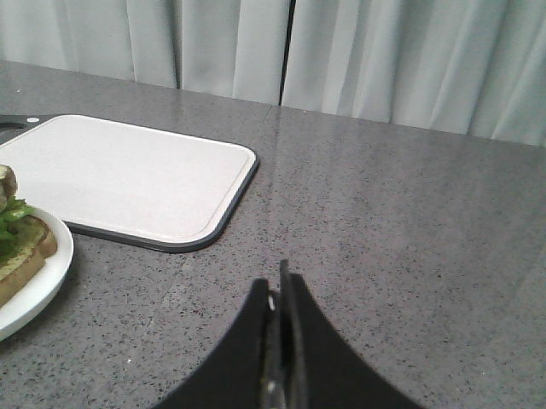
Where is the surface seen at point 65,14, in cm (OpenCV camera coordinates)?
(-37.0, -32.5, 76.6)

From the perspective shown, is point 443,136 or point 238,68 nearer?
point 443,136

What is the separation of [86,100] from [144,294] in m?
0.463

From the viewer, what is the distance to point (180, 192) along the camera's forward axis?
472mm

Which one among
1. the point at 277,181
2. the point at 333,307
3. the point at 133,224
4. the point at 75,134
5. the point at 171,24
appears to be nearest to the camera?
the point at 333,307

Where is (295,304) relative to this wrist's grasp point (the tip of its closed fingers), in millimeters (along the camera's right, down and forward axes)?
(3, -7, -22)

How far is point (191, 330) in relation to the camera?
0.319 meters

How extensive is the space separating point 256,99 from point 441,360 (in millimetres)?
582

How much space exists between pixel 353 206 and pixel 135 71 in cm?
52.7

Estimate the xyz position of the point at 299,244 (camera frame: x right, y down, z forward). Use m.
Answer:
(0.029, 0.050, 0.421)

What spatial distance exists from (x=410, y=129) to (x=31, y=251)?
0.603m

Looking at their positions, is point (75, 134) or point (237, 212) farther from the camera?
point (75, 134)

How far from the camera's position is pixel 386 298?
368 millimetres

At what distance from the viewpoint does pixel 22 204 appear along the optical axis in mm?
370

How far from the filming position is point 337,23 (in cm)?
68.9

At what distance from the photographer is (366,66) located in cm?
70.4

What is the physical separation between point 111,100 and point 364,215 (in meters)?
0.473

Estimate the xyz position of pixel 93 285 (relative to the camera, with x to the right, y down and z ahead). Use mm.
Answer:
(-146, 74, 348)

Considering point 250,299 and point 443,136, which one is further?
point 443,136

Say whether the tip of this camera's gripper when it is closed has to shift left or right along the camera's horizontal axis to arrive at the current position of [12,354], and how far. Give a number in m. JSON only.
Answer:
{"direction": "left", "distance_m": 0.178}

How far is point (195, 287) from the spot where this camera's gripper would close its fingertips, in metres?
0.254

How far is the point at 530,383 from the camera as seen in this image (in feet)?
1.011

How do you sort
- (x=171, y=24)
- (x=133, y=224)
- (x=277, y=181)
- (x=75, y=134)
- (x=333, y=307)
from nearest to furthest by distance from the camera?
(x=333, y=307) → (x=133, y=224) → (x=277, y=181) → (x=75, y=134) → (x=171, y=24)

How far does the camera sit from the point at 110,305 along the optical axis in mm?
332

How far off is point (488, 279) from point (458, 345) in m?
0.102

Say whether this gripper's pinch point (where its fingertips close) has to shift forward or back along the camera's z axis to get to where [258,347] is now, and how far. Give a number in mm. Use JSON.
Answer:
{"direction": "back", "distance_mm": 38}

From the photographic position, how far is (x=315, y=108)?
30.28 inches
